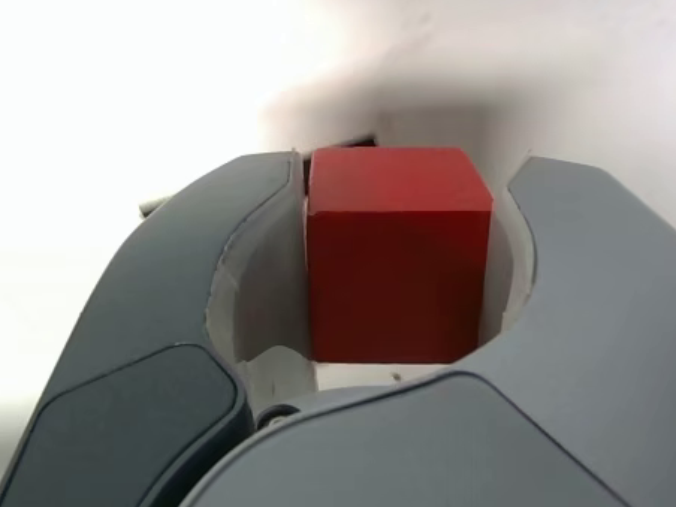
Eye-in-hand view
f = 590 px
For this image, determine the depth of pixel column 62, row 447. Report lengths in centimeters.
Roughly 6.4 centimeters.
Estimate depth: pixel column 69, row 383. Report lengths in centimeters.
Roughly 7.1 centimeters.
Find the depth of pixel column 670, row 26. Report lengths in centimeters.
Roughly 19.3 centimeters.
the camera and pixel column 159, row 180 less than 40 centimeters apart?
Yes.
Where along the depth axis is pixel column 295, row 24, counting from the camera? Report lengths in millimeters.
Roughly 187 millimeters.
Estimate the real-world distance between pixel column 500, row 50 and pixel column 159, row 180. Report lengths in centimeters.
Roughly 13.2 centimeters.
